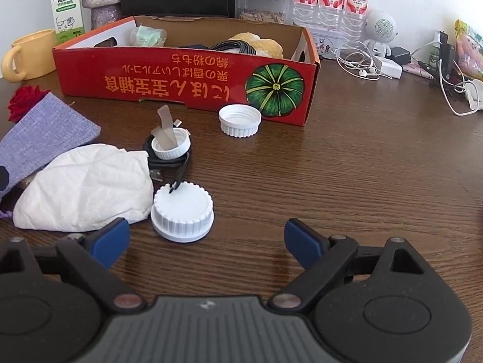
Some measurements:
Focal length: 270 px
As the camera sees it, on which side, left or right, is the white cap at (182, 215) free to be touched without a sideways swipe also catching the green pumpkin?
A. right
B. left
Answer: B. left
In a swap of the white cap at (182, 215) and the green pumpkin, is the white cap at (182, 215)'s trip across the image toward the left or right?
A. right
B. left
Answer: A. right
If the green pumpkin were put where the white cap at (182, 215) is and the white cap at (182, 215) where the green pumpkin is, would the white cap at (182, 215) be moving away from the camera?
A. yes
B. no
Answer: A. yes
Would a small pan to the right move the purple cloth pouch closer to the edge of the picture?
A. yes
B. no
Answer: A. yes
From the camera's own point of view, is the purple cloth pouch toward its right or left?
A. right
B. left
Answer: B. left
